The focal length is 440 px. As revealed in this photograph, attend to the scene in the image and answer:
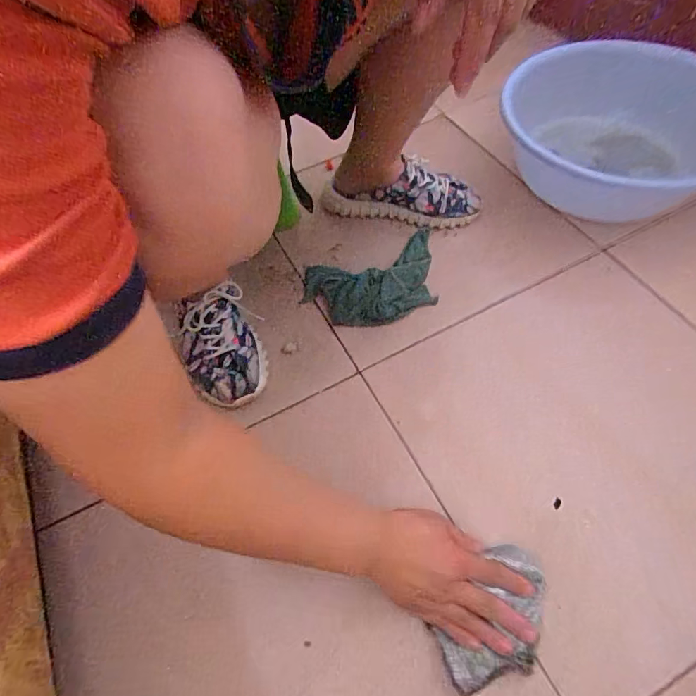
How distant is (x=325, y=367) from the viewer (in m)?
0.565

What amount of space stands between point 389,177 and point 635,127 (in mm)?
433

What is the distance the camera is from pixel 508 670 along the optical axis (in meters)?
0.384

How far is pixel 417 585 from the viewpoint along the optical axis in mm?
373

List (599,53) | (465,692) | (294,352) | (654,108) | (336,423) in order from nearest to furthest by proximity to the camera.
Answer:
(465,692) < (336,423) < (294,352) < (654,108) < (599,53)

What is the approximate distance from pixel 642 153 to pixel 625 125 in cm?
6.5

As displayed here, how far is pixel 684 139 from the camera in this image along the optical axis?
645mm

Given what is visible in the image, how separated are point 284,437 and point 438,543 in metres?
0.202

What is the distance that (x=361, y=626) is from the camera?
415 millimetres

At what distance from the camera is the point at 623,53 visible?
73.1 cm

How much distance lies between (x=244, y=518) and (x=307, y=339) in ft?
0.817

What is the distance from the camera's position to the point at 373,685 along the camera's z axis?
388 millimetres

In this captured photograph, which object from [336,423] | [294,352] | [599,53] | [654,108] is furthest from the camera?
[599,53]

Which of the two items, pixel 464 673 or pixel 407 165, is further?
pixel 407 165

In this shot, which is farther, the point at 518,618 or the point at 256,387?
the point at 256,387

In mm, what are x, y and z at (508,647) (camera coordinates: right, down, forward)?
(145, 270, 396)

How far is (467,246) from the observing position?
66.0 centimetres

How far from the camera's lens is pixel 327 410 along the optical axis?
533 millimetres

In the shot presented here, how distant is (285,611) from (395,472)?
0.177 meters

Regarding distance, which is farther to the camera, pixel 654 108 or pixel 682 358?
pixel 654 108

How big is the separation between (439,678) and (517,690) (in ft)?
0.216

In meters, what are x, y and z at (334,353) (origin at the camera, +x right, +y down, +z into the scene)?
(-0.017, 0.008, 0.575)

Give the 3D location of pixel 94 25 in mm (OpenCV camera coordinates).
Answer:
(-97, -123, 167)
